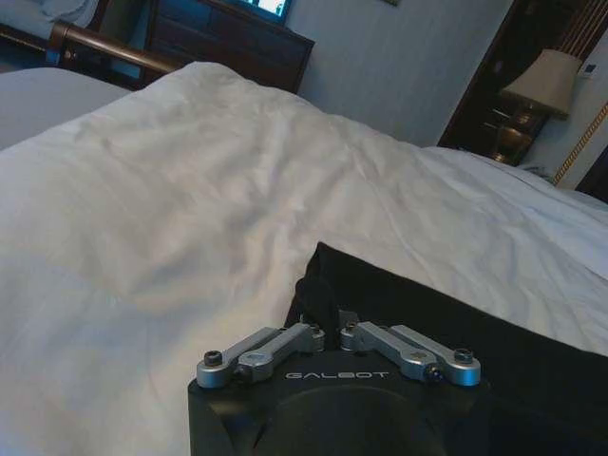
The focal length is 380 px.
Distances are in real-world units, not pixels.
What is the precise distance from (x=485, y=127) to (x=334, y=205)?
3463 millimetres

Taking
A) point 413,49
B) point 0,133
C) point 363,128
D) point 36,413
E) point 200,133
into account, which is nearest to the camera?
point 36,413

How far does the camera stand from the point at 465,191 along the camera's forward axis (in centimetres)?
105.8

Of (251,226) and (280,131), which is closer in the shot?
(251,226)

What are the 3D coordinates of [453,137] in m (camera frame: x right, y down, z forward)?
(1.416, -0.919, 3.576)

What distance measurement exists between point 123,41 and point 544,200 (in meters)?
2.99

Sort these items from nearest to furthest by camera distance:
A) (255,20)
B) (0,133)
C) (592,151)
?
(0,133) < (592,151) < (255,20)

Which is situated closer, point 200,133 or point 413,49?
point 200,133

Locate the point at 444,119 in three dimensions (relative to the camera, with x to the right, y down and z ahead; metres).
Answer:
(1.353, -1.116, 3.651)

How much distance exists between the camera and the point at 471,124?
3501mm

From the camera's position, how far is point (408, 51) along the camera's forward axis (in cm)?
333.2

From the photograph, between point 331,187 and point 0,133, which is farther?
point 0,133

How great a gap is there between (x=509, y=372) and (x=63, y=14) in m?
3.08

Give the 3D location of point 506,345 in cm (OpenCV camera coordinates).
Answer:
(19.9, 11.1, 36.8)

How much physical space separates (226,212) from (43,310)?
23.1 centimetres

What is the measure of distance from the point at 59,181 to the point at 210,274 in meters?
0.14

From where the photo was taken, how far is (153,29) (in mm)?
2620

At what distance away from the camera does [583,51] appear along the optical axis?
237.0 cm

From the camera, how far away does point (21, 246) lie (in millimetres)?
228

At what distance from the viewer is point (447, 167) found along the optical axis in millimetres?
1274

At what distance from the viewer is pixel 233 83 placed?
49.68 inches

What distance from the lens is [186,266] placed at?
0.996ft

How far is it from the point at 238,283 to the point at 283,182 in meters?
0.28
